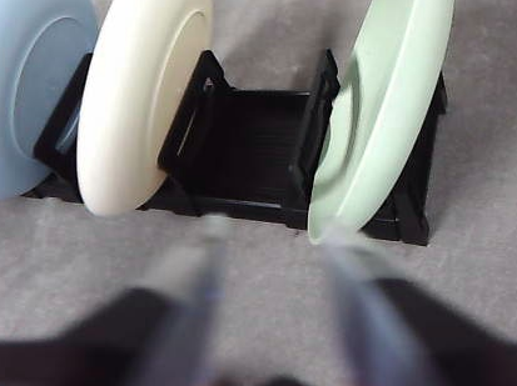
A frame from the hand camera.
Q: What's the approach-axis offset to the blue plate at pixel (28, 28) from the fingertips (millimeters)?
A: 288 mm
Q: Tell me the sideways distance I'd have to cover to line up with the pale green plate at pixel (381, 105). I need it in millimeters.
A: right 49 mm
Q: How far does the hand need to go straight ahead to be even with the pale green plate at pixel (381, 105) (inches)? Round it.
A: 5 in
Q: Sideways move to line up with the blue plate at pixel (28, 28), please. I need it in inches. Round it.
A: left 7 in
